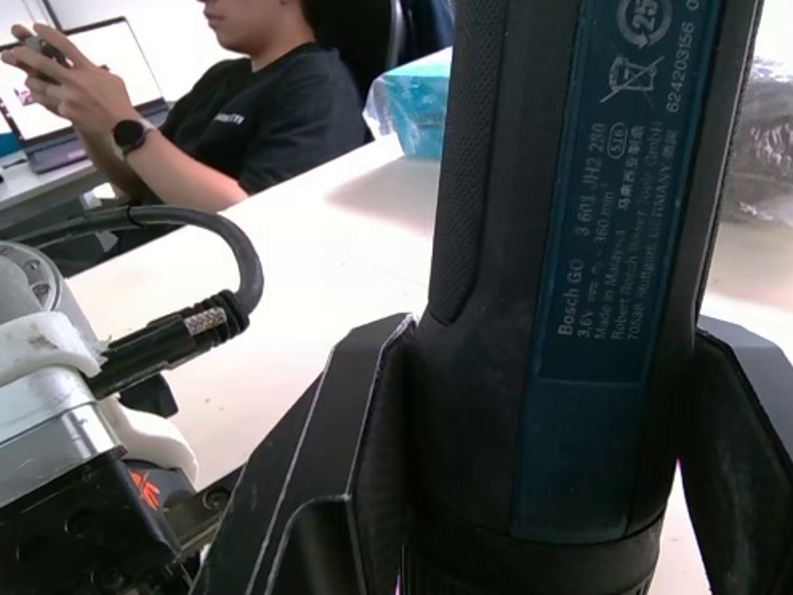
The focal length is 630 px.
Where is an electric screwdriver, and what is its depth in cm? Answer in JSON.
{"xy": [603, 40], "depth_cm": 6.1}
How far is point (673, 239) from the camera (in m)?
0.07
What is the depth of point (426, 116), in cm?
62.7
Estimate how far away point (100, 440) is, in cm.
11.7
